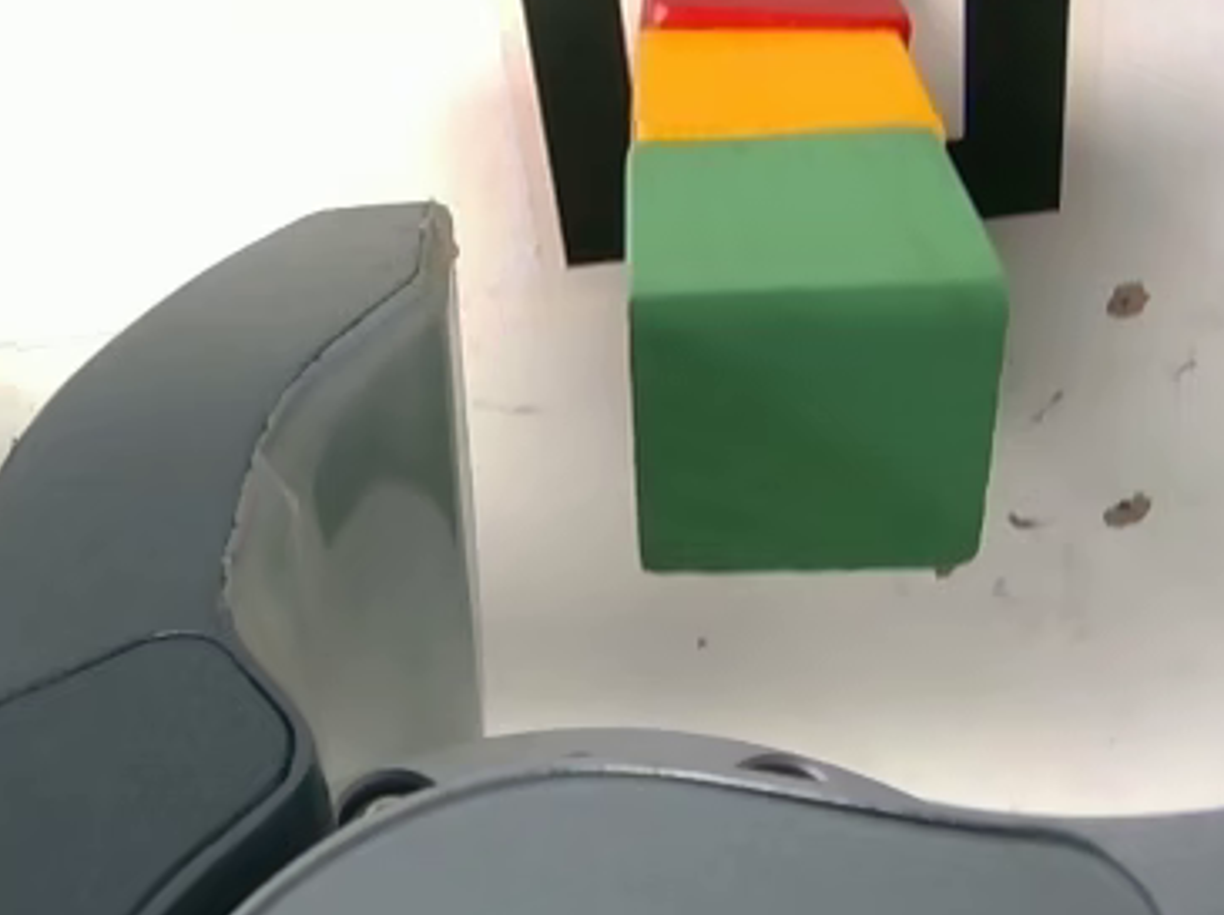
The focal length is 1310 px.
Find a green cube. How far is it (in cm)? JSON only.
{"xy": [816, 269], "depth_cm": 14.5}
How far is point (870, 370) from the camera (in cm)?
14.5
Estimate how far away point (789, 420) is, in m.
0.149
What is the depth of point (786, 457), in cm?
15.2
